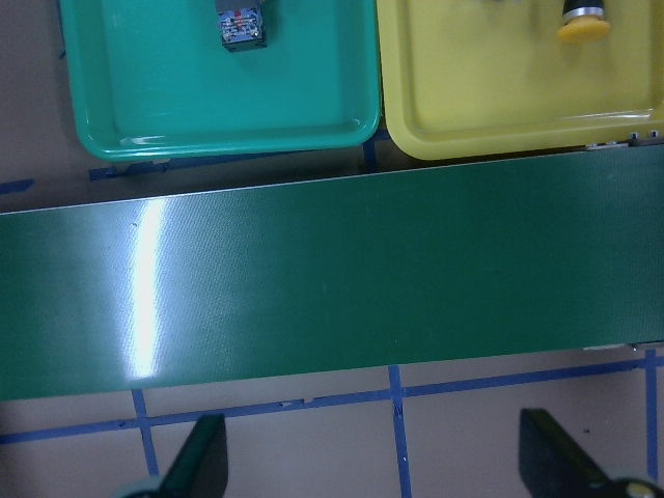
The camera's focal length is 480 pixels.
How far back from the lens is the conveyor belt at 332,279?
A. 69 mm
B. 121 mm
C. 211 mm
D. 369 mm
D
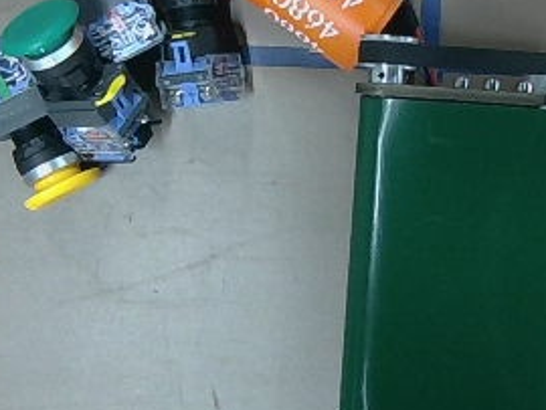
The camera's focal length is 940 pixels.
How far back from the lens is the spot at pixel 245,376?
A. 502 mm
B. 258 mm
A
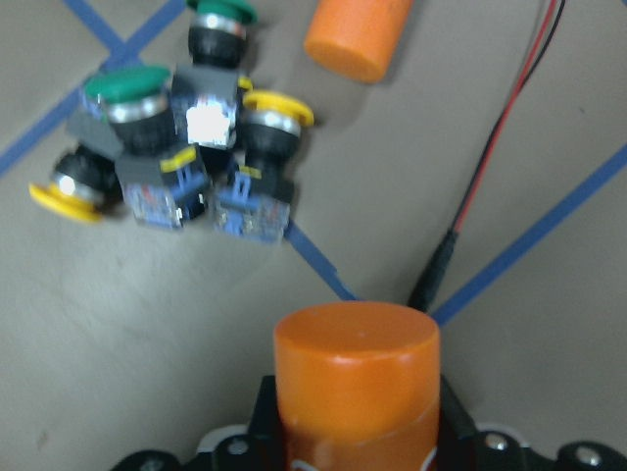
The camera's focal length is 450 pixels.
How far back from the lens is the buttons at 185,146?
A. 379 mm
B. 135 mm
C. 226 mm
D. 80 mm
C
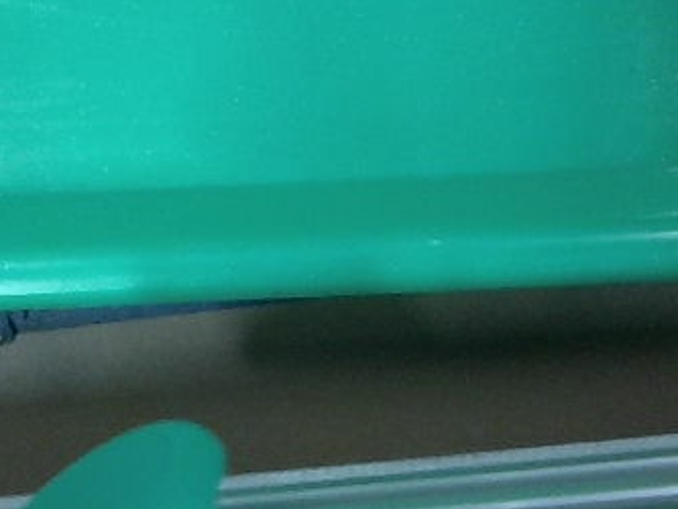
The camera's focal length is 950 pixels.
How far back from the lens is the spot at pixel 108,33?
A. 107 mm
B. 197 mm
B
